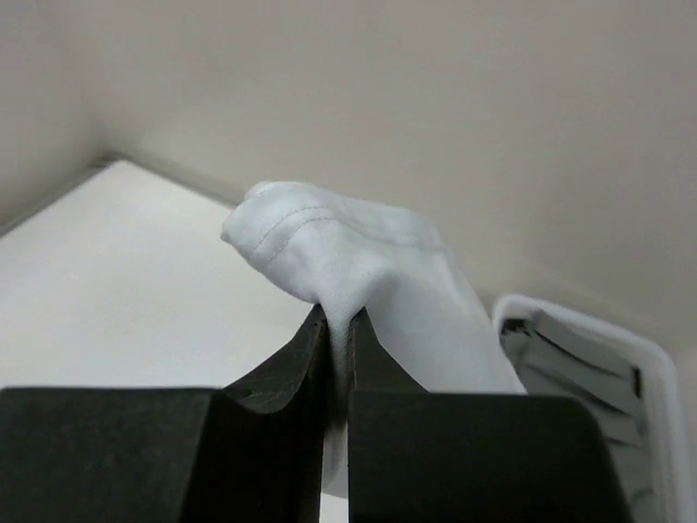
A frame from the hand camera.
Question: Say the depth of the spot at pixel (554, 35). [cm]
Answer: 41.4

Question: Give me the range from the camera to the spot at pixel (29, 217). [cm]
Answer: 79.9

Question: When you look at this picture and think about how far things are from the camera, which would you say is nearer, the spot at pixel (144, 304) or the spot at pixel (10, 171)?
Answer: spot at pixel (144, 304)

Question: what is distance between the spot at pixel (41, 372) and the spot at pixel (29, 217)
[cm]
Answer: 34.2

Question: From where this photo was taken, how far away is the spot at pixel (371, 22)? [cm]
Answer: 47.9

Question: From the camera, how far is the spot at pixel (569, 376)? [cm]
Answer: 56.9

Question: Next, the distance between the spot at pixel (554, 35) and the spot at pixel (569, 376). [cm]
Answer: 41.7

